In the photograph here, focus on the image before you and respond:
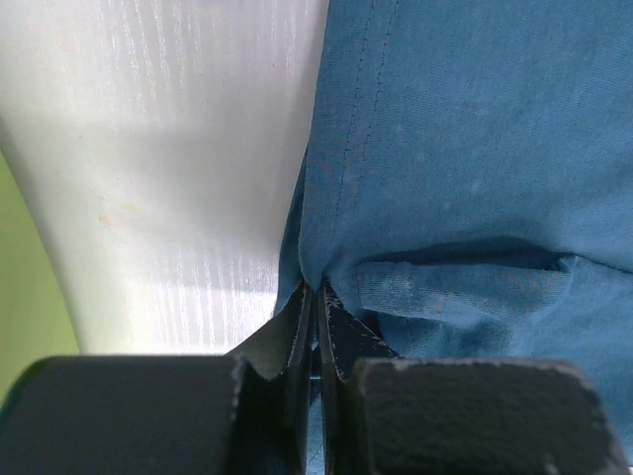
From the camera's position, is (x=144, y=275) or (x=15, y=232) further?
(x=144, y=275)

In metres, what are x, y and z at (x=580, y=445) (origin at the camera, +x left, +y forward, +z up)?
(-0.020, 0.029, -0.015)

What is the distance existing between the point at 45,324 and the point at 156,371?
0.14 metres

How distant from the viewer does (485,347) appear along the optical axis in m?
0.15

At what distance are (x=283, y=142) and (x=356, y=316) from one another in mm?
68

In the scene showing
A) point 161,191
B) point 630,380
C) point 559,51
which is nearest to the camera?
point 559,51

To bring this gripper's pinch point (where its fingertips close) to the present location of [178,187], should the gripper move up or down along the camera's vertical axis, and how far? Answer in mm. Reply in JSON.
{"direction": "up", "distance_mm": 36}

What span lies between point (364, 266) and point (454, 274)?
32mm

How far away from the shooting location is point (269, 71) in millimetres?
110

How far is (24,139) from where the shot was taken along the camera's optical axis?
0.12 meters

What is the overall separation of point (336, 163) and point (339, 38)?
34mm

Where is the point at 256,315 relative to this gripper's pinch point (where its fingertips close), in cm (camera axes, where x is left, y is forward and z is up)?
(2.2, 0.9, -1.2)

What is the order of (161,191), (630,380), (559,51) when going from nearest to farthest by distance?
(559,51)
(161,191)
(630,380)

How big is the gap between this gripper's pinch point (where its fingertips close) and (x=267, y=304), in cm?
2.0

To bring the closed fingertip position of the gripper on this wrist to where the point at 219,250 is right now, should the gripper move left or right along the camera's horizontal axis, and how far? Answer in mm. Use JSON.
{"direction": "left", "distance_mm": 34}

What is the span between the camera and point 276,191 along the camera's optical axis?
130 mm

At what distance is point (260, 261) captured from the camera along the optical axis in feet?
0.47

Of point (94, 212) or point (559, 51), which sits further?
point (94, 212)

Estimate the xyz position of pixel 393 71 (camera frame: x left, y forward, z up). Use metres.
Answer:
(-0.022, 0.108, 0.048)

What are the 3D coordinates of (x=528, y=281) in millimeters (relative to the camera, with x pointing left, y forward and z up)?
(-74, 133, -13)

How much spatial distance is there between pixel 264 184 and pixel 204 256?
0.04 metres

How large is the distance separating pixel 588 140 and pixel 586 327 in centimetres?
7.9

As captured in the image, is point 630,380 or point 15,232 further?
point 630,380

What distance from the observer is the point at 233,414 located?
0.103 feet

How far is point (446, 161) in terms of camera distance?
0.12 m

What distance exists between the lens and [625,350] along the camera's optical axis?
0.528ft

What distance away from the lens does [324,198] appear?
0.12 m
